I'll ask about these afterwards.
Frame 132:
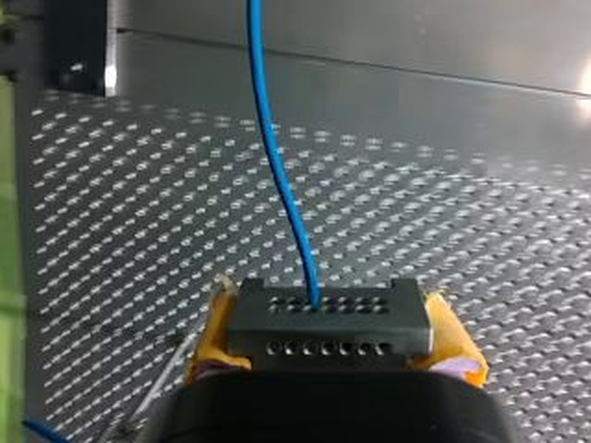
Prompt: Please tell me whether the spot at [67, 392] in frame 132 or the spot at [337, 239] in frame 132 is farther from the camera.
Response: spot at [67, 392] in frame 132

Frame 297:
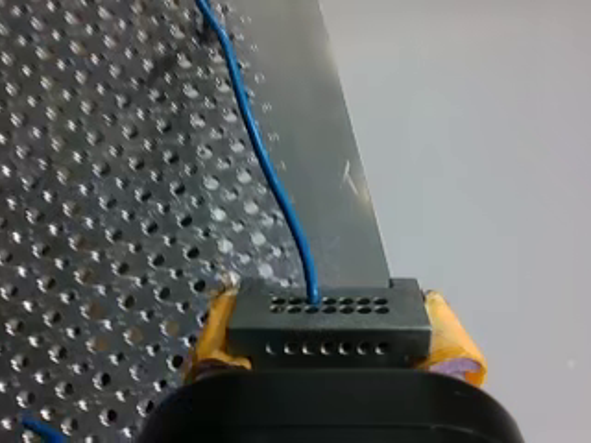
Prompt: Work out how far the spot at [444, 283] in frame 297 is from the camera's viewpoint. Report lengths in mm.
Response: 336

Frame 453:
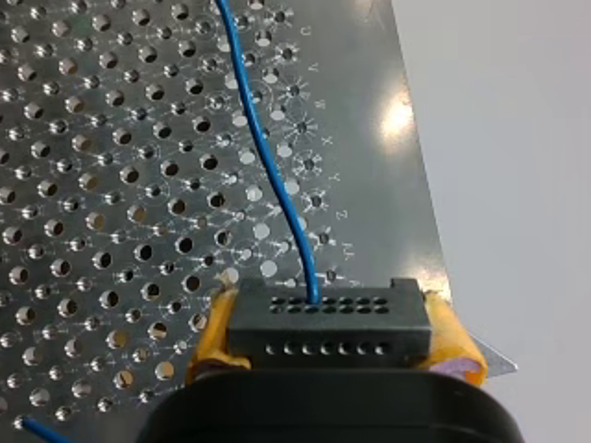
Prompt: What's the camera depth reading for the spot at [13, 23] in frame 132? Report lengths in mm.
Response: 441

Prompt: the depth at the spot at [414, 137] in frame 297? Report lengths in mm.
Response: 354

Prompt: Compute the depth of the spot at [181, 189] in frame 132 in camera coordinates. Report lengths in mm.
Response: 463

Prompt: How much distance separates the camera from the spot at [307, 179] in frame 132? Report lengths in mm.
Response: 445

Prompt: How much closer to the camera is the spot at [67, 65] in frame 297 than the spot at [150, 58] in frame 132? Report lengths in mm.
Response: 85

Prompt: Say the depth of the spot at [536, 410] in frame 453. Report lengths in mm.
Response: 293

